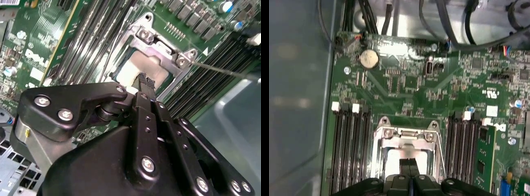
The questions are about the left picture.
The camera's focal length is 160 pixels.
Looking at this photo, what's the depth of the spot at 180,43? Measure in centimetres. Leave out the unit.
15.6
Distance of the spot at 16,49 from the lens? Measure in centimetres. Leave out the unit.
16.6
Camera-to-cpu at 129,73 range? Measure in centimetres. Leave out the unit.
16.6
For my depth test, please say which of the spot at 96,50 and the spot at 71,182 is the farther object.
spot at 96,50
